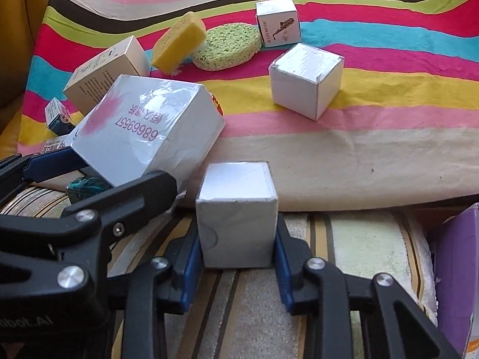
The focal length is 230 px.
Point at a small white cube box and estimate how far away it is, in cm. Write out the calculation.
Pixel: (237, 215)
Edge pixels: (196, 215), (277, 215)
Apparent span = 277 - 196 = 81 px
True span ≈ 3.3 cm
Distance = focal length · true span / apparent span = 230 · 3.3 / 81 = 9.4 cm
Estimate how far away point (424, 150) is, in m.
0.128
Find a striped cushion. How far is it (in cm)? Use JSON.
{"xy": [262, 332], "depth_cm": 7.4}
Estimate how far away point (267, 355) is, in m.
0.066
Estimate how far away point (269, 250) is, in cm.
9.7
